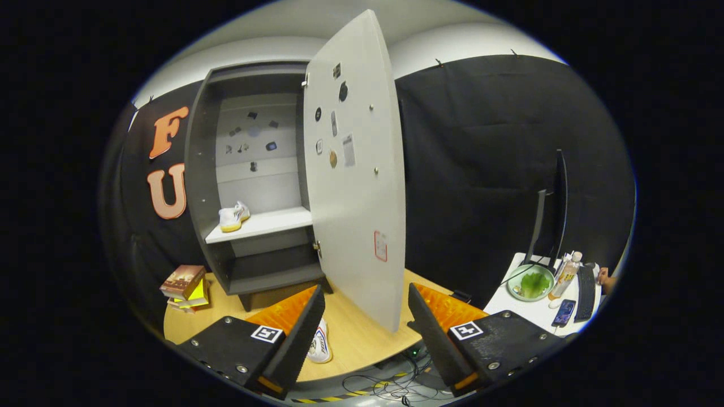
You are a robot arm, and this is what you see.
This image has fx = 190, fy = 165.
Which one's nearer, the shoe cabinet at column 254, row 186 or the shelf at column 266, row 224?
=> The shelf is in front.
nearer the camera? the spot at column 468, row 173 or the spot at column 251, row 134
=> Looks like the spot at column 251, row 134.
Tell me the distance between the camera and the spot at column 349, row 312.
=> 46.3 cm or so.
